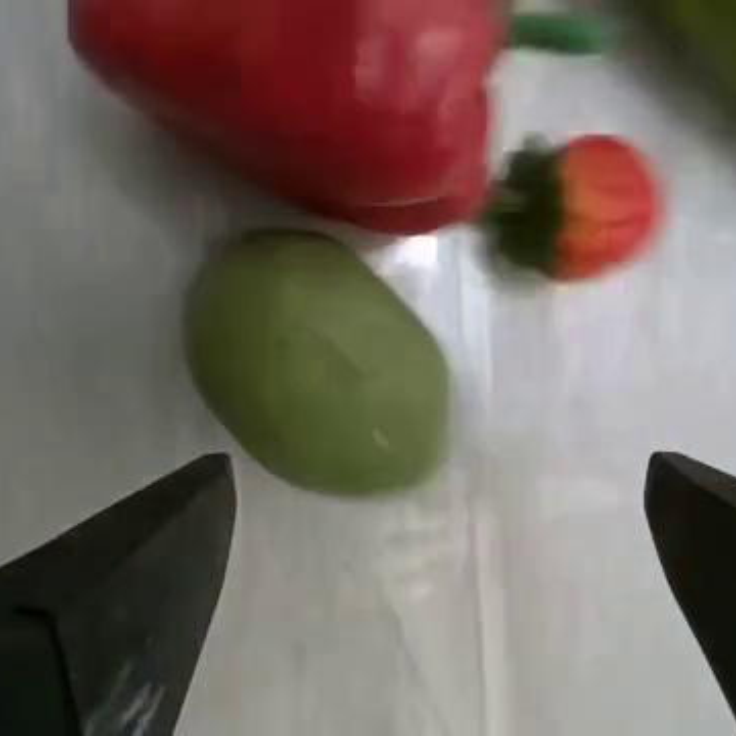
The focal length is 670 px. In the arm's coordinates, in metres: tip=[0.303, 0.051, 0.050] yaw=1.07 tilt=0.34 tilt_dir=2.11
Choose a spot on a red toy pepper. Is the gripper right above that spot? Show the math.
Red toy pepper: pixel (324, 90)
Where the gripper would land: (403, 452)
Offset right in the image ≈ -0.019 m
Offset up in the image ≈ 0.062 m
Image right, in the arm's axes = (cos(yaw), sin(yaw)) = (cos(1.07), sin(1.07)) = (0.480, 0.877)
Image up, in the arm's axes = (-sin(yaw), cos(yaw)) = (-0.877, 0.480)
Move = offset right * image right + offset up * image up = -0.019 * (0.480, 0.877) + 0.062 * (-0.877, 0.480) = (-0.063, 0.013) m
New position = tip + move = (0.303, 0.051) + (-0.063, 0.013) = (0.240, 0.064) m
Distance to move = sqrt((-0.063)^2 + 0.013^2) = 0.064 m
Lined up (within 0.02 m)? 0.064 >= 0.02, so no
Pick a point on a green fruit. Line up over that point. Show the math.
Green fruit: pixel (319, 371)
Where the gripper would land: (403, 452)
Offset right in the image ≈ -0.017 m
Offset up in the image ≈ 0.017 m
Image right, in the arm's axes = (cos(yaw), sin(yaw)) = (cos(1.07), sin(1.07)) = (0.480, 0.877)
Image up, in the arm's axes = (-sin(yaw), cos(yaw)) = (-0.877, 0.480)
Move = offset right * image right + offset up * image up = -0.017 * (0.480, 0.877) + 0.017 * (-0.877, 0.480) = (-0.023, -0.007) m
New position = tip + move = (0.303, 0.051) + (-0.023, -0.007) = (0.280, 0.044) m
Distance to move = sqrt((-0.023)^2 + (-0.007)^2) = 0.024 m
Lined up already (within 0.02 m)? 0.024 >= 0.02, so no
